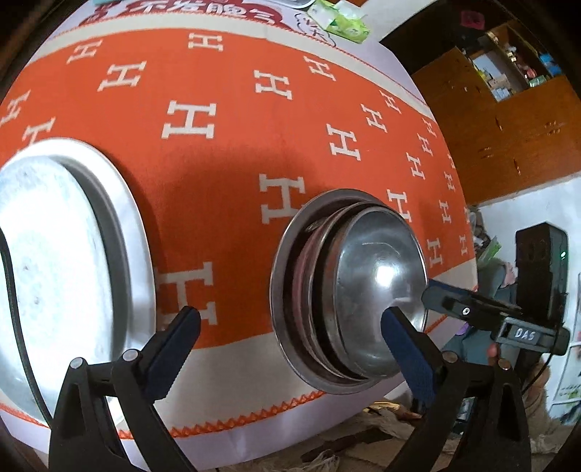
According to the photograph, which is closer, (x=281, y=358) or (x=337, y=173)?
(x=281, y=358)

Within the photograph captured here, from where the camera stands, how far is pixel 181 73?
159 mm

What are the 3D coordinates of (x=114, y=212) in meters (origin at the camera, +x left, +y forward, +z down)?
(0.110, 0.108, -0.021)

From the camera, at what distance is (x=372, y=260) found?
15.9 centimetres

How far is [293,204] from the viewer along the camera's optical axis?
19.2cm

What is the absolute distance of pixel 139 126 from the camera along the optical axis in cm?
13.6

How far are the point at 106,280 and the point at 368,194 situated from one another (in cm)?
18.7

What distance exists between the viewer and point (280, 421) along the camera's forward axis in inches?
5.93

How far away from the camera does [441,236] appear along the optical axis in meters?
0.326

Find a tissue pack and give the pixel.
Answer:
(341,21)

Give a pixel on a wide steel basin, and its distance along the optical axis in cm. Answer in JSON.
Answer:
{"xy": [286, 261], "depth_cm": 12.5}

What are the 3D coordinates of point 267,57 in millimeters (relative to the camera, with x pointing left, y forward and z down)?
(28, 216, -249)

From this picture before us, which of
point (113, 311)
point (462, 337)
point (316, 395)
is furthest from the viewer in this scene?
point (462, 337)

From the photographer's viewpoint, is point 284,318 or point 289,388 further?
point 289,388

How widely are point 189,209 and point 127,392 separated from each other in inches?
5.12

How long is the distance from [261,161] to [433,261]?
11.44 inches

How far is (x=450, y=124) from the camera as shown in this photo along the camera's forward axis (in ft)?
4.198

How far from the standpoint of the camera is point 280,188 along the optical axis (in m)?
0.189

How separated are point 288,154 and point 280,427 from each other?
0.253m
